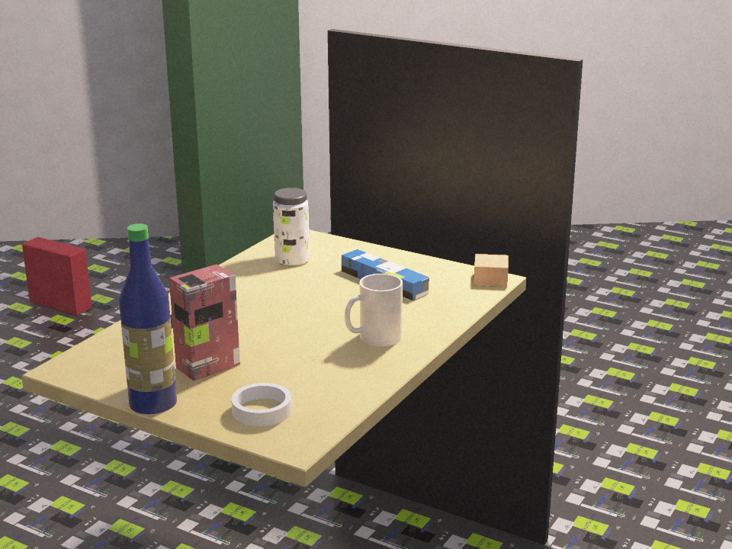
What distance is the spot at pixel [221, 298] from the camera at?
1. 0.7 m 2. 1.9 m 3. 0.5 m 4. 1.2 m
2
Camera-to-bottle seen at [146, 331] range?
1. 0.6 m 2. 1.8 m 3. 0.9 m 4. 1.3 m
2
The box seen at [491, 270] — depth?
1. 7.4 m 2. 2.2 m 3. 4.1 m 4. 13.5 m
2
Which is farther away in this picture, the jar seen at [291, 226] or the spot at pixel [136, 347]?
1. the spot at pixel [136, 347] 2. the jar seen at [291, 226]
2
